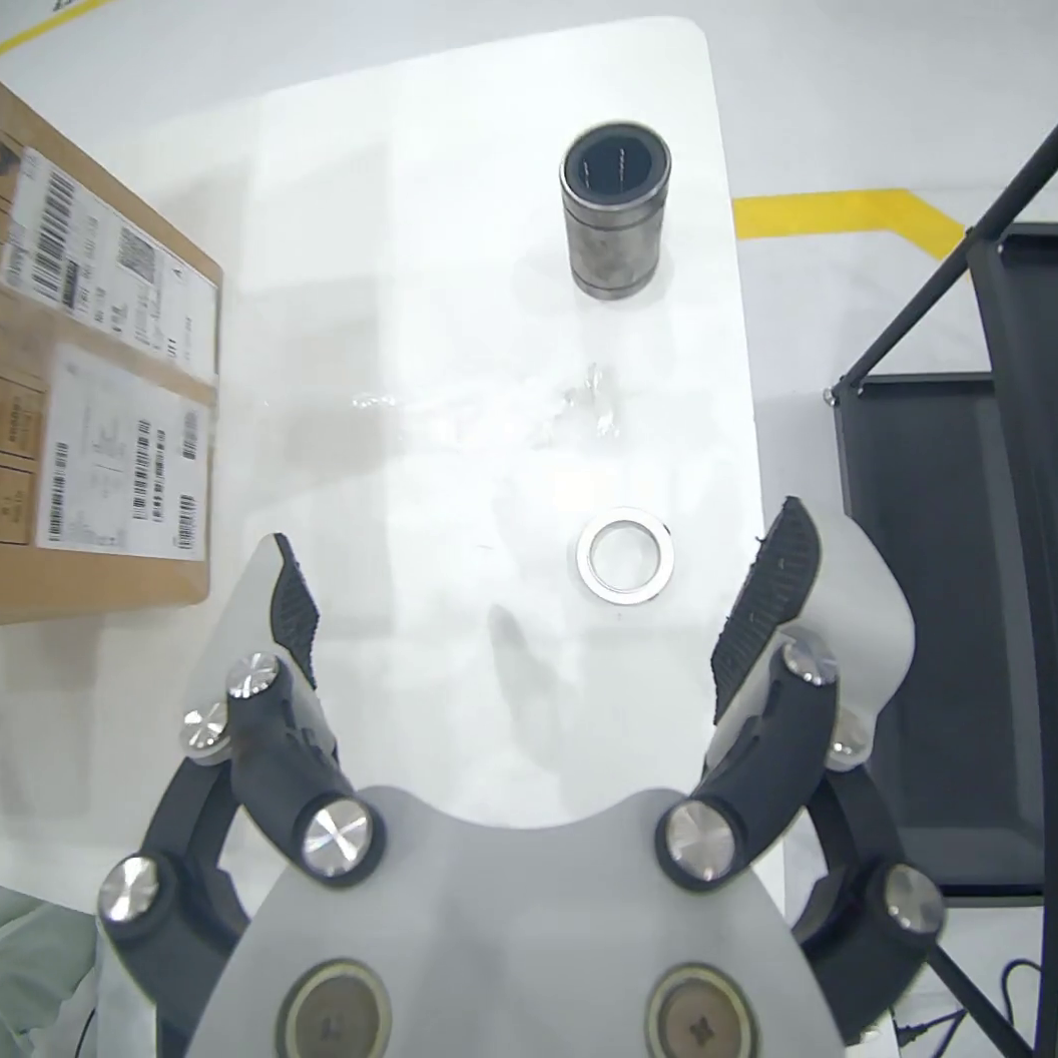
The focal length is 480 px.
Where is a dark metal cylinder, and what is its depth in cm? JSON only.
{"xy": [613, 174], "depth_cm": 23.0}
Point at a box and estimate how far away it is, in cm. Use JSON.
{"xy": [65, 314], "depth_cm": 21.9}
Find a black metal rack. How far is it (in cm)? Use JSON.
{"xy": [965, 472], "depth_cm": 70.8}
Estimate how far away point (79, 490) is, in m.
0.22
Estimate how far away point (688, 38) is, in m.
0.30
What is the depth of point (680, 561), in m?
0.25
